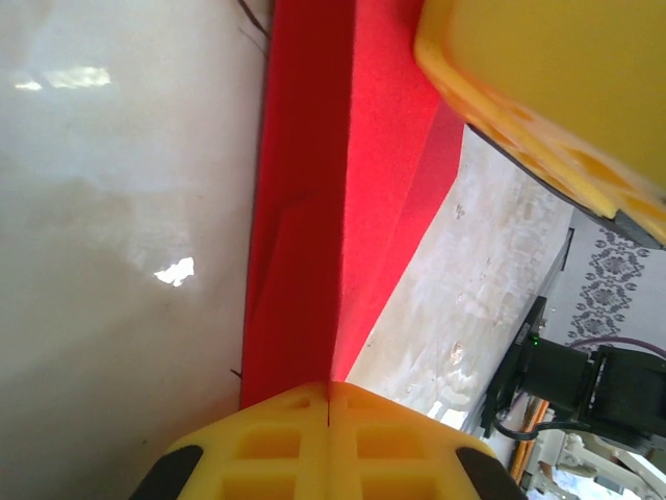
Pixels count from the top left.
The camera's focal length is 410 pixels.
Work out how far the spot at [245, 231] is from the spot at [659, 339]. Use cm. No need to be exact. I get 79 centimeters.
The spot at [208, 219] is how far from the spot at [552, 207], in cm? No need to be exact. Straight line: 40 centimeters.
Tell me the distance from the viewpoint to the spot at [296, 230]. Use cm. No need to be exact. The camera is 8 centimeters from the spot at [296, 230].
